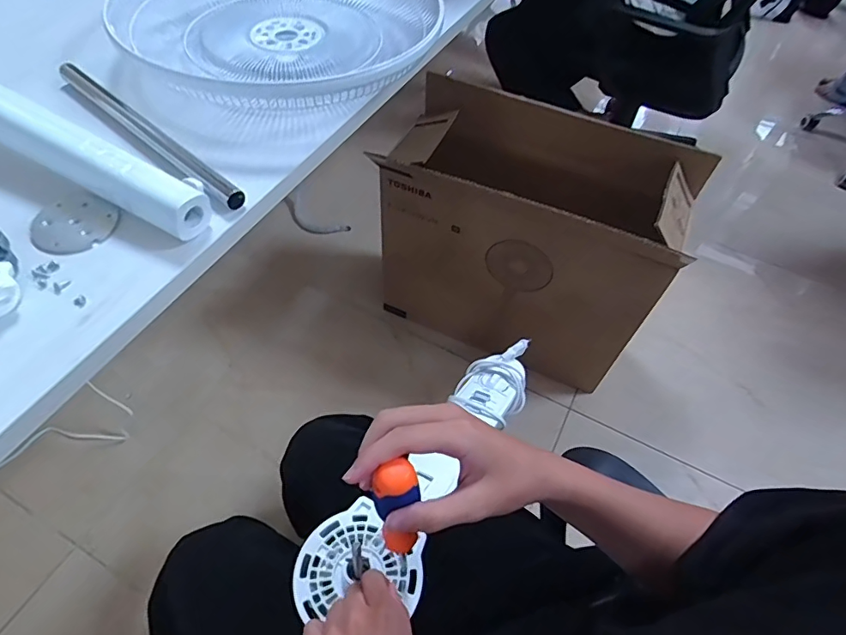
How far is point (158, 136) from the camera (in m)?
0.60
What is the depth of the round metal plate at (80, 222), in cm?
52.9
